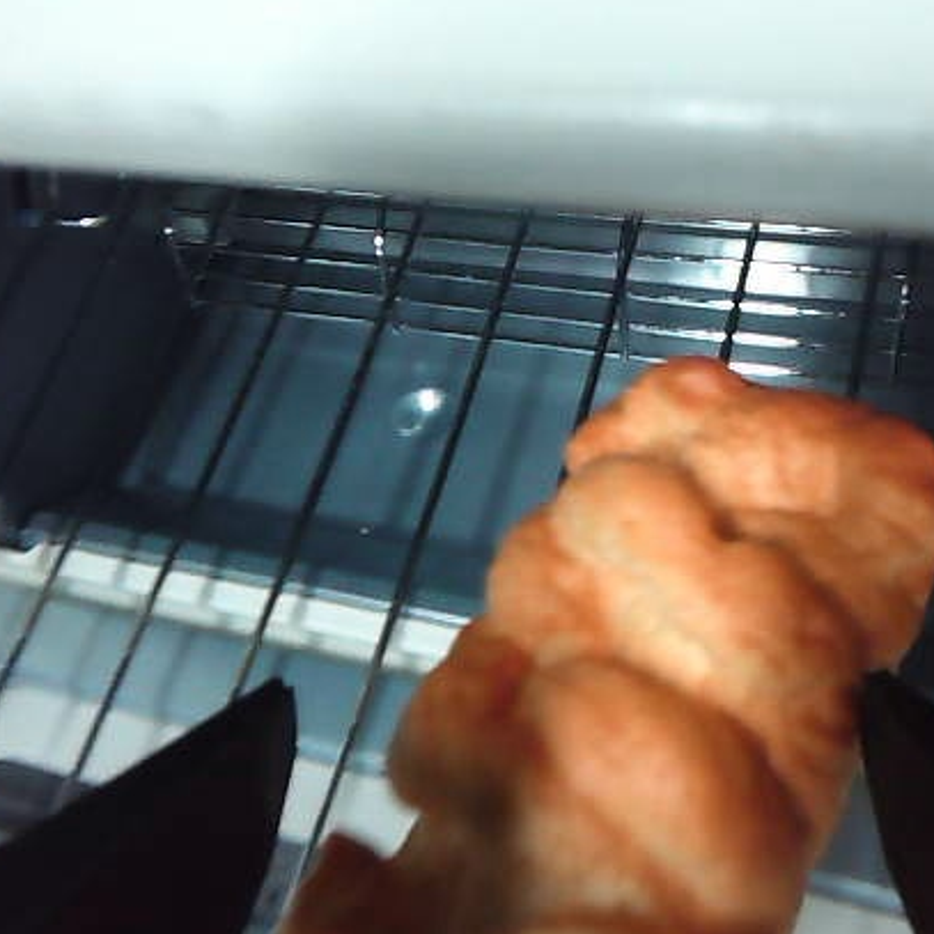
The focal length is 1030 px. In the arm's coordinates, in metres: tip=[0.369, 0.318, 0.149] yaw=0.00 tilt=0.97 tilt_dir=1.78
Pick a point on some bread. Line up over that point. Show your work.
Bread: pixel (627, 758)
Where the gripper would land: (583, 711)
Error right in the image ~ 0.006 m
Error up in the image ~ -0.008 m
Image right, in the arm's axes = (cos(yaw), sin(yaw)) = (cos(0.00), sin(0.00)) = (1.000, 0.000)
Image up, in the arm's axes = (-sin(yaw), cos(yaw)) = (0.000, 1.000)
Move = error right * image right + error up * image up = 0.006 * (1.000, 0.000) + (-0.008) * (0.000, 1.000) = (0.006, -0.008) m
New position = tip + move = (0.369, 0.318) + (0.006, -0.008) = (0.375, 0.310) m
Distance to move = sqrt(0.006**2 + (-0.008)**2) = 0.010 m
Lined up already (within 0.02 m)? 0.010 < 0.02, so yes
